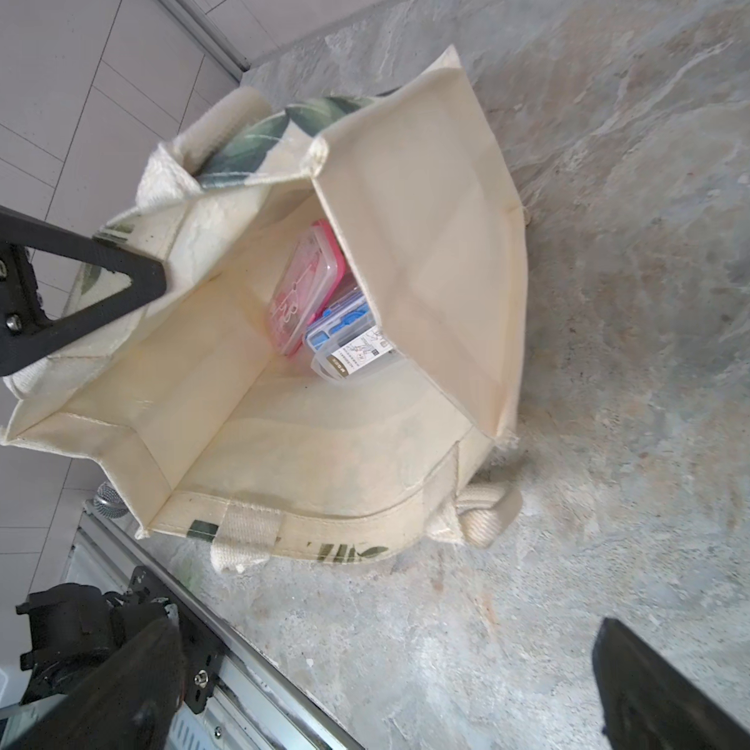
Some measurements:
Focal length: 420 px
### gripper to the pink case at column 296, row 310: go left or go right?
Left

### Which way is the canvas bag at column 263, row 459 from the gripper, left or right?
Left

### How far ahead of your fingertips is the canvas bag at column 263, row 459, counting only the way the gripper faces (mm)?
About 208 millimetres

### if the hand moves 190 millimetres straight ahead, does it still fall short of the pink case at column 296, row 310
Yes

